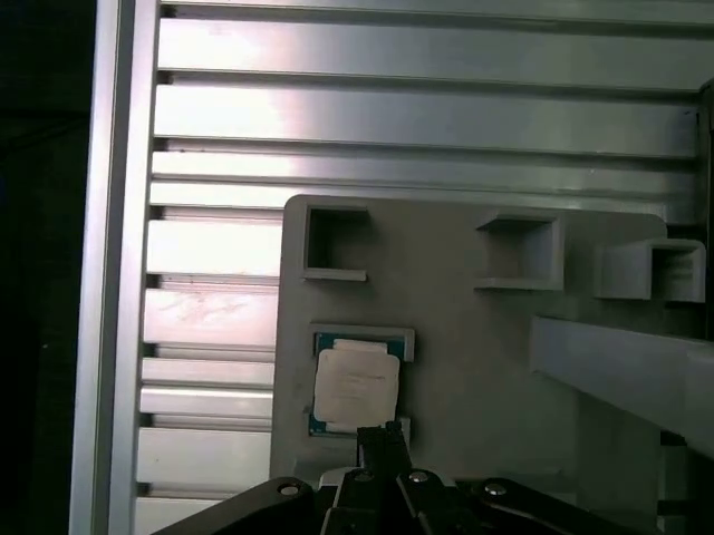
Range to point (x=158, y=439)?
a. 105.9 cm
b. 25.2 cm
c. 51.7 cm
b. 25.2 cm
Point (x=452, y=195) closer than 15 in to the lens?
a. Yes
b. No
a. Yes
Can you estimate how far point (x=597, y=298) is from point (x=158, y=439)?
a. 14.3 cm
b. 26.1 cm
b. 26.1 cm
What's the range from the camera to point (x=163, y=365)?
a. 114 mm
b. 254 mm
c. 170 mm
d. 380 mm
b. 254 mm
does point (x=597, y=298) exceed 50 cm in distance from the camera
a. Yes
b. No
b. No
